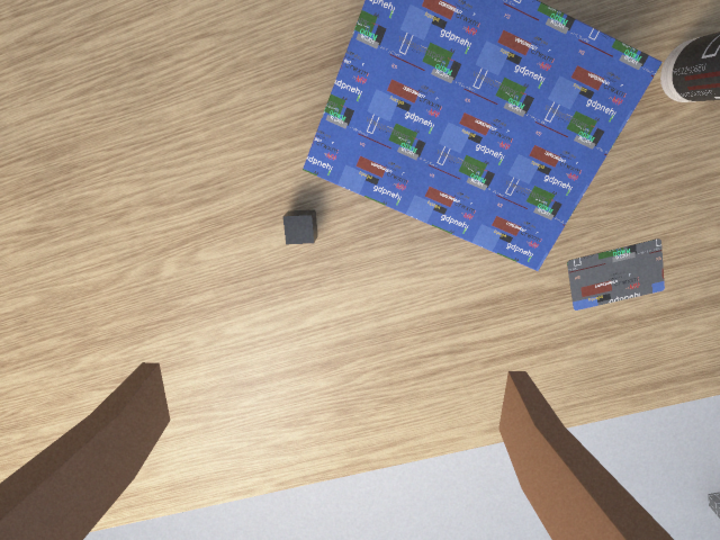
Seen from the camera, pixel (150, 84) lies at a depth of 37.9 cm.
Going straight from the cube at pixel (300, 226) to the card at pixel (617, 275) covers 30.4 cm.
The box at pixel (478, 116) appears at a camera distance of 30.5 cm.
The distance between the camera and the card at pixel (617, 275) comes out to 41.6 cm.
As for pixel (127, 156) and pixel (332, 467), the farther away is pixel (332, 467).
